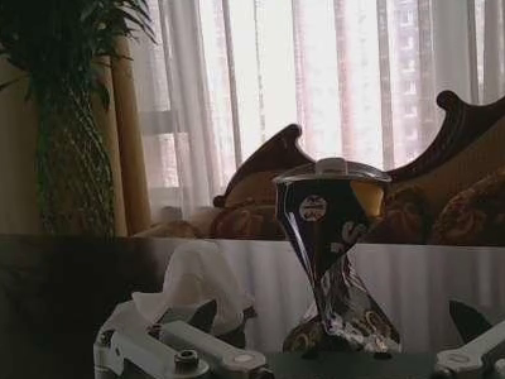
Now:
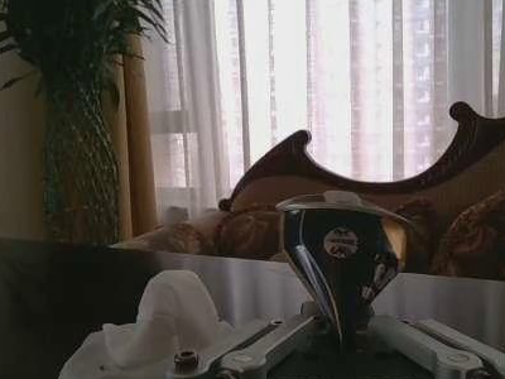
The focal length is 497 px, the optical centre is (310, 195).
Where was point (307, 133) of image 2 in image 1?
[298, 127]
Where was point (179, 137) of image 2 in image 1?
[170, 136]
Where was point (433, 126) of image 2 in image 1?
[421, 119]
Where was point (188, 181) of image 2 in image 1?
[181, 180]
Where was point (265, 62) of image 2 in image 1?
[253, 59]
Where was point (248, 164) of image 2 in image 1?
[239, 161]
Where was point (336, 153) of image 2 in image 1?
[327, 148]
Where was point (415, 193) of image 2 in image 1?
[407, 182]
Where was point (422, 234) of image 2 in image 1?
[414, 220]
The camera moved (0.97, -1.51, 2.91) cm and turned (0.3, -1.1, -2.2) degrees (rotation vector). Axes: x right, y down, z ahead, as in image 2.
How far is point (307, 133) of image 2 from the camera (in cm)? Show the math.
In image 1: (298, 127)
Lens distortion: small
Without the rotation = (298, 127) rotated by (-0.3, 1.1, 2.2) degrees = (310, 129)
Shift in y = 129 - 133 = -4 px, too small to triangulate
Depth ~ 174.7 cm
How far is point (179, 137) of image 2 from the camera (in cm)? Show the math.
In image 1: (170, 136)
Lens distortion: small
Without the rotation = (170, 136) rotated by (-0.3, 1.1, 2.2) degrees = (183, 134)
Shift in x = 183 - 179 = 4 px, too small to triangulate
Depth ~ 265.8 cm
